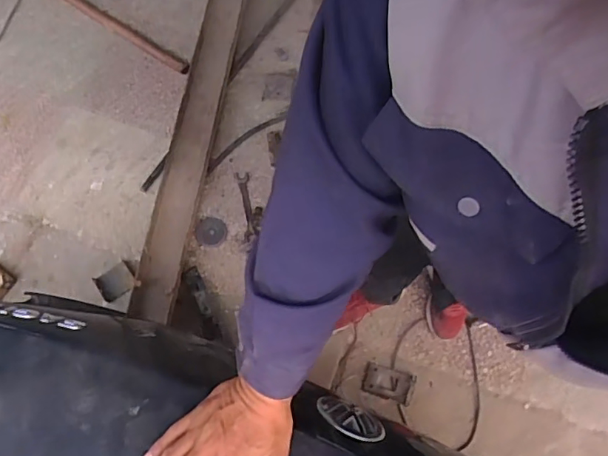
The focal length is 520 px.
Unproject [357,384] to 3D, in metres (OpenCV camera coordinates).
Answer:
(0.150, 0.438, 1.444)

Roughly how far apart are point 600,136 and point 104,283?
1.49 m

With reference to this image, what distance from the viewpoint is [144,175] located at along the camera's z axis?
1582 mm

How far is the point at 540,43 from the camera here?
203mm

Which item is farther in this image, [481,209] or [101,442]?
[101,442]

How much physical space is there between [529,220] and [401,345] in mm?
1236

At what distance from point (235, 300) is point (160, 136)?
571mm

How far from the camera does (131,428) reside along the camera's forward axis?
596mm

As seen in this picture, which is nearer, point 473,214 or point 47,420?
point 473,214

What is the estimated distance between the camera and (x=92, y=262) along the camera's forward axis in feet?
4.97

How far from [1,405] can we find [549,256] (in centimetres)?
61.2

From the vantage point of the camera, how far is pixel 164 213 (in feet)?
4.91

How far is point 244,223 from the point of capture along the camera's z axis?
154.9 centimetres

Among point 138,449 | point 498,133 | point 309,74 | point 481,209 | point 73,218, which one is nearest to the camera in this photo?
point 498,133

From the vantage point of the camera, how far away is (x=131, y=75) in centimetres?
167.2

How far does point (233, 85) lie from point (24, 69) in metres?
0.68

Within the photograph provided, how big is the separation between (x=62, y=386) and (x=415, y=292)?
1.08 m

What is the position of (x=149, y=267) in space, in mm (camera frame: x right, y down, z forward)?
(-436, 111, 1451)

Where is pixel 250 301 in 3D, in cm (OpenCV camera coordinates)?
(-5.2, 7.1, 49.9)

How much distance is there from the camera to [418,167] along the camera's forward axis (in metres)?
0.32

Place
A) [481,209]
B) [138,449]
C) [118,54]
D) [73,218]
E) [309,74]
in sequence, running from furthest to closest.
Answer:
[118,54]
[73,218]
[138,449]
[309,74]
[481,209]

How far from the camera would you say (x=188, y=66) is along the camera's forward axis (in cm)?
166.0
